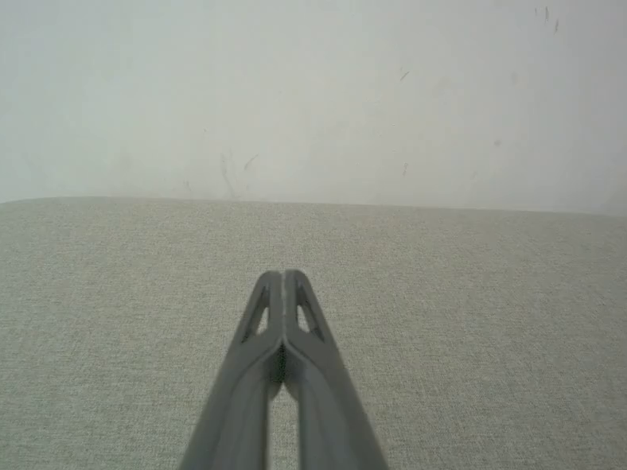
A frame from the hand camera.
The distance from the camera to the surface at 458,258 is thirty-five centimetres.
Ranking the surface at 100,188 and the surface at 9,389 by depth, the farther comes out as the surface at 100,188.
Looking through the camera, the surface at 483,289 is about thirty-one centimetres away.
